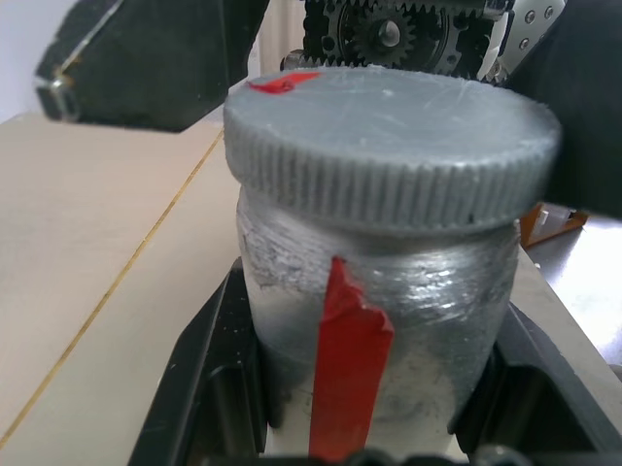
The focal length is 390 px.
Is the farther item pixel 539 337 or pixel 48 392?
pixel 48 392

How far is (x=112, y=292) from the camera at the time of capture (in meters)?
0.31

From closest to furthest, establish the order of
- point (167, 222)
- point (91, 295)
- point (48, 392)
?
1. point (48, 392)
2. point (91, 295)
3. point (167, 222)

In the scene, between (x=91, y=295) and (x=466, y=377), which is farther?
(x=91, y=295)

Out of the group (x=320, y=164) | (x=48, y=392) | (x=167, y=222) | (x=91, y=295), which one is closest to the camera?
(x=320, y=164)

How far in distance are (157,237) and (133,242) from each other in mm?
22

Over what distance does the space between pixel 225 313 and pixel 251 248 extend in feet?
0.05

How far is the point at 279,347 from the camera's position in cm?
6.0

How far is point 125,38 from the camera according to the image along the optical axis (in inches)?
2.48

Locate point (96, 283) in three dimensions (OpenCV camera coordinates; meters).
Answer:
(-0.178, 0.041, 0.317)

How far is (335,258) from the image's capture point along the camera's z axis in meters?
0.05

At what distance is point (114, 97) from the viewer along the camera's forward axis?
6.4 cm

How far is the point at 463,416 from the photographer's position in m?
0.07

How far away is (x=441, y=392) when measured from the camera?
0.197 ft

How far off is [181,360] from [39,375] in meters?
0.25

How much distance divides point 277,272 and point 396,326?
0.02m

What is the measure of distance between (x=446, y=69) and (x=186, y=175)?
0.43 metres

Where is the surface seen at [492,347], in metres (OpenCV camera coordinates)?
(0.030, 0.018, 0.062)

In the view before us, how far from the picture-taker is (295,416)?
66mm

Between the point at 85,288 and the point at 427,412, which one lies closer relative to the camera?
the point at 427,412

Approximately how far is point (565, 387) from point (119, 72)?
0.09 meters

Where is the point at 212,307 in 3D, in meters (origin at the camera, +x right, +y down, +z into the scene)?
(-0.018, 0.013, 0.070)

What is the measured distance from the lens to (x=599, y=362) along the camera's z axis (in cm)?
25.7
